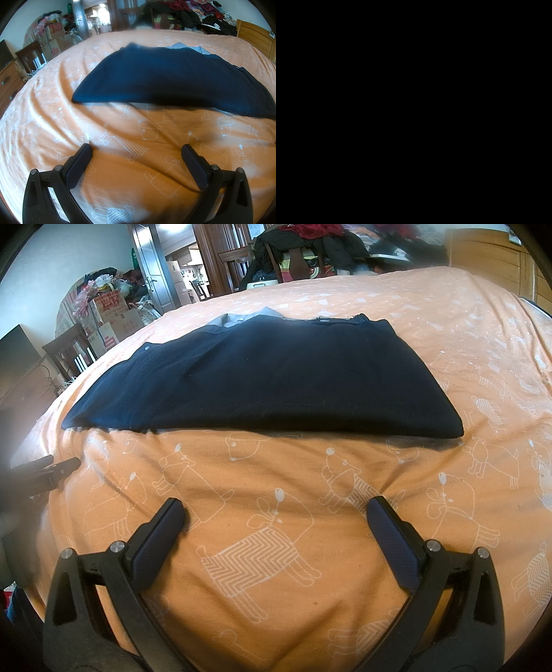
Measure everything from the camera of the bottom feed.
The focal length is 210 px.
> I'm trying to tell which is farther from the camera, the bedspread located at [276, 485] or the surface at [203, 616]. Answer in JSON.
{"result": "bedspread located at [276, 485]"}
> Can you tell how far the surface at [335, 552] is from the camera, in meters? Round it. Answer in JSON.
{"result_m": 0.09}
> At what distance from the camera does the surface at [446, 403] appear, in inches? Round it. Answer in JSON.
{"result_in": 5}
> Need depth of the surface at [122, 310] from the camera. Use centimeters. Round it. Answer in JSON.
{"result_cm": 122}
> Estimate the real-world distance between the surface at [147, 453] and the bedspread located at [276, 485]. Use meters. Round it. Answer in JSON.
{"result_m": 0.11}
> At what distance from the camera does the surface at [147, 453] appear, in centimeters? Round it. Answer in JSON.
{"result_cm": 14}
